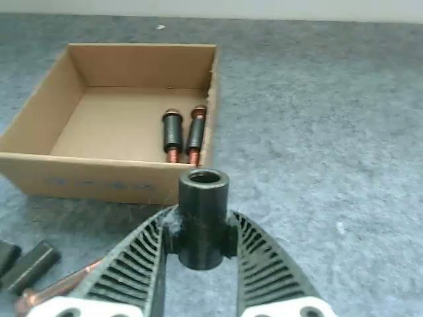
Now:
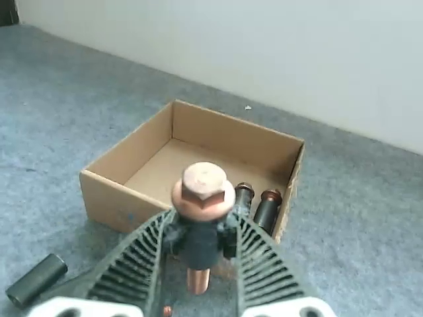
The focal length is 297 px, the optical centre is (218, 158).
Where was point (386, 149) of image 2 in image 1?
[310, 26]
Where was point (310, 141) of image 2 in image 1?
[233, 43]
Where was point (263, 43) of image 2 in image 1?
out of view
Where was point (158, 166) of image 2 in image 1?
[82, 121]
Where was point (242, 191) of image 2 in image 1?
[170, 118]
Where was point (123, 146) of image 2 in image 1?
[27, 114]
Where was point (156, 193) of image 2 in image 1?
[87, 149]
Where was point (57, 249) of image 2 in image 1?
[6, 234]
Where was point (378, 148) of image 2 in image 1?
[302, 28]
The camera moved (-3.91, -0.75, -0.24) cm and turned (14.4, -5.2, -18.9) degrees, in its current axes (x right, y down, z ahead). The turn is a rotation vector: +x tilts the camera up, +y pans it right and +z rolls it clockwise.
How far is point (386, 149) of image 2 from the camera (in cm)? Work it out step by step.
Match in image 1: (310, 26)
Lens distortion: small
Without the rotation = (310, 26) rotated by (-14.4, 5.2, 18.9) degrees = (359, 143)
Shift in x = 359 - 386 = -27 px
Pixels from centre = 359 - 218 = 141 px
Depth = (focal length × move right - pixels from centre × move ahead) / shift = (297 × (-3.91) - 141 × (-0.24)) / (-27) = (-1161.27 - (-33.84)) / (-27) = -1127.43 / (-27) = 41.8 cm
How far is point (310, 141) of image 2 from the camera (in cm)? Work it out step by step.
Match in image 1: (233, 43)
Lens distortion: small
Without the rotation = (233, 43) rotated by (-14.4, 5.2, 18.9) degrees = (281, 135)
Shift in x = 281 - 310 = -29 px
Pixels from centre = 281 - 218 = 63 px
Depth = (focal length × move right - pixels from centre × move ahead) / shift = (297 × (-3.91) - 63 × (-0.24)) / (-29) = (-1161.27 - (-15.12)) / (-29) = -1146.15 / (-29) = 39.5 cm
